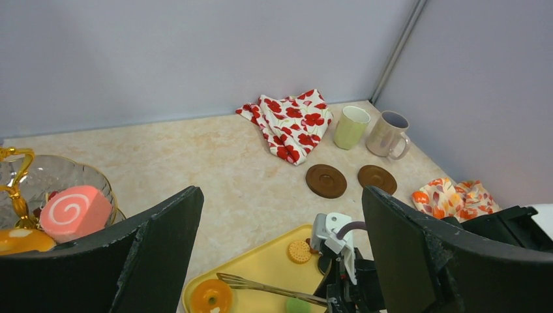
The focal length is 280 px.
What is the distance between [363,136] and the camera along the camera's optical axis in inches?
36.62

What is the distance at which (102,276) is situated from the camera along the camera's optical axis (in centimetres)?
6.5

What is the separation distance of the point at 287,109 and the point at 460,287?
86.4 cm

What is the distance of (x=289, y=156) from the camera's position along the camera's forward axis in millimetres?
760

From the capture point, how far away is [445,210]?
27.60 inches

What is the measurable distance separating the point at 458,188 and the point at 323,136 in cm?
42.1

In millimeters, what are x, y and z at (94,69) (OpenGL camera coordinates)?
(-430, 201, -643)

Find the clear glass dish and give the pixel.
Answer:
(59, 173)

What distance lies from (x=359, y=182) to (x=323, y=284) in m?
0.404

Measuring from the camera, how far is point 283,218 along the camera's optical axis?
634mm

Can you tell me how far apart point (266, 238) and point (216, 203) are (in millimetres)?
136

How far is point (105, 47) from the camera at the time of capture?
621 mm

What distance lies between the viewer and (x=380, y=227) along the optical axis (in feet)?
0.403

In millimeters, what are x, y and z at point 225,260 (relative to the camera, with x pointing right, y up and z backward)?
(-105, -199, -537)

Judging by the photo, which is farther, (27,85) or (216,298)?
(27,85)

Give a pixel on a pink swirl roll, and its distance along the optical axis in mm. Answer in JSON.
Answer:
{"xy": [75, 212], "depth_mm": 273}

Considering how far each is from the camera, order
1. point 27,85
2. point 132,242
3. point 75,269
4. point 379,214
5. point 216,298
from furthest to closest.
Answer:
point 27,85 > point 216,298 > point 379,214 > point 132,242 > point 75,269

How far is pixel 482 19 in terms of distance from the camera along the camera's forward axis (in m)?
0.766

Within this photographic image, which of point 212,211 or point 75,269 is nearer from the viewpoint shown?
point 75,269
